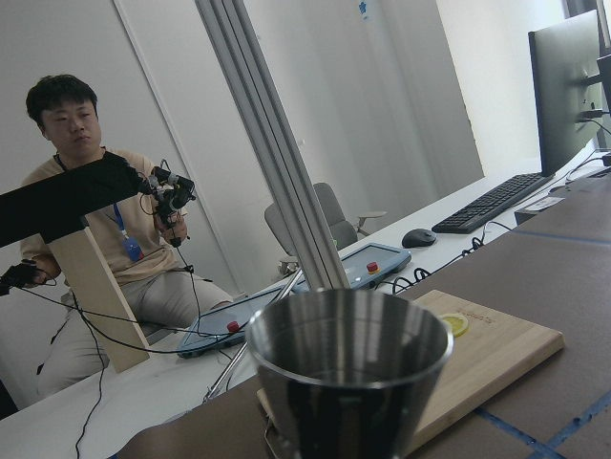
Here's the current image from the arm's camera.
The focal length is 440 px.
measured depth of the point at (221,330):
115cm
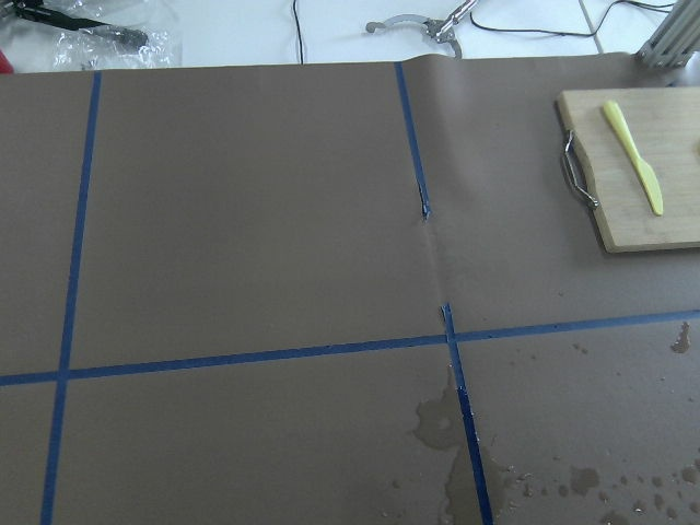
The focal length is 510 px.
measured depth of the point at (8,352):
51cm
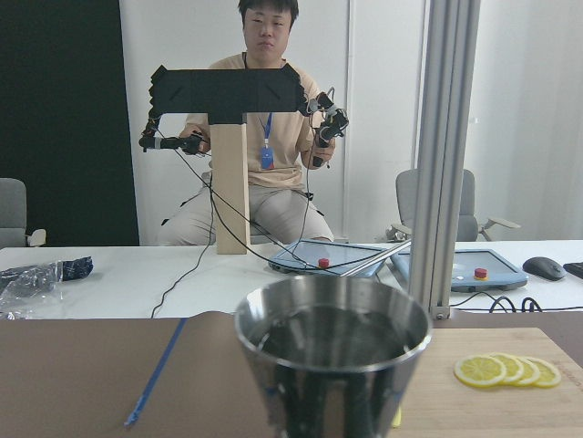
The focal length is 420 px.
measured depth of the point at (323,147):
143cm
